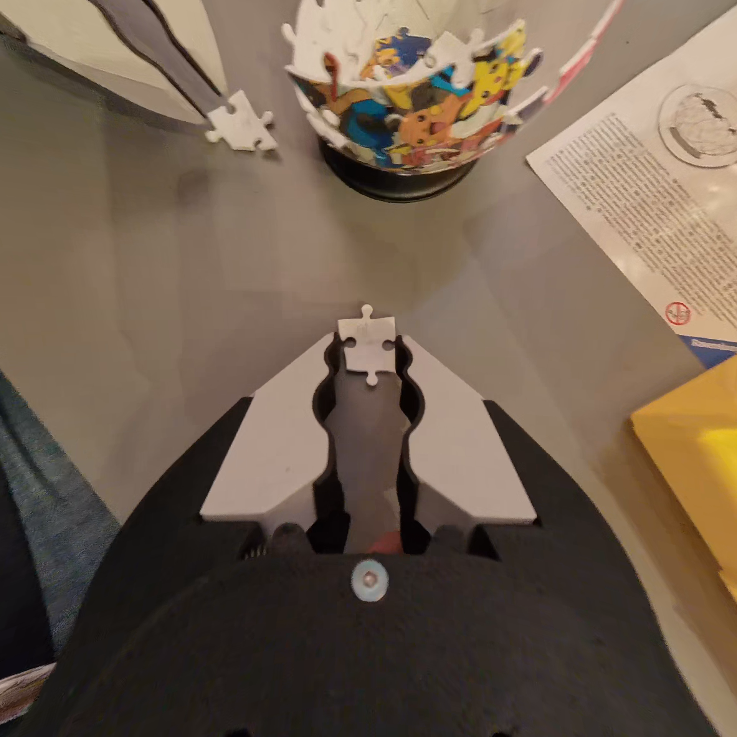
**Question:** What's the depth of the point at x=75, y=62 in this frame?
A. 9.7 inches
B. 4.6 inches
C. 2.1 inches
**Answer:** B

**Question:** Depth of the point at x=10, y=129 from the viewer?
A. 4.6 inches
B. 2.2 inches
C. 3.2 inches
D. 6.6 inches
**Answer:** D

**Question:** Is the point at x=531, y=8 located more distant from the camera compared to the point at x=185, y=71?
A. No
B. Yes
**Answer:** A

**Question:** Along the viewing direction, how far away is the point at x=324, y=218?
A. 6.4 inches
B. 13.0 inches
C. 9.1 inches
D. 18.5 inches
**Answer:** A

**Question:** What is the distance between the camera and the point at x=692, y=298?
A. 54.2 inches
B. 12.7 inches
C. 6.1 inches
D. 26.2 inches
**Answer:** C

